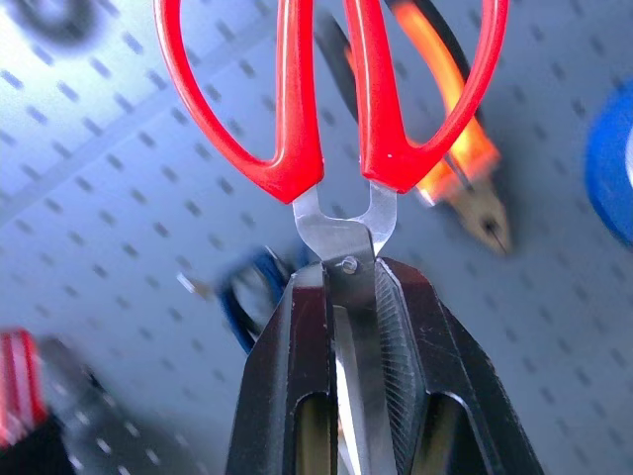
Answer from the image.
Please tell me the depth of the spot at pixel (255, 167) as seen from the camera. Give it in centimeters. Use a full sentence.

The range from the camera to the spot at pixel (255, 167) is 9.8 centimeters.

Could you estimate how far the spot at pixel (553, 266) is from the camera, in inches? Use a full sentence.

The camera is separated from the spot at pixel (553, 266) by 9.0 inches.

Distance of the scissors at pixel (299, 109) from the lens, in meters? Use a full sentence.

Along the camera's viewing axis, the scissors at pixel (299, 109) is 0.093 meters out.

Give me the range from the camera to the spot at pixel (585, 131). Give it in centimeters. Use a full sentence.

Relative to the camera, the spot at pixel (585, 131) sits at a depth of 21.4 centimeters.

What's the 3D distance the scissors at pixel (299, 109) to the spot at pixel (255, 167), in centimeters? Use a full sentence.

The real-world distance between the scissors at pixel (299, 109) and the spot at pixel (255, 167) is approximately 1.8 centimeters.

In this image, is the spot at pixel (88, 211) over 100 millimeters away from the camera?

yes

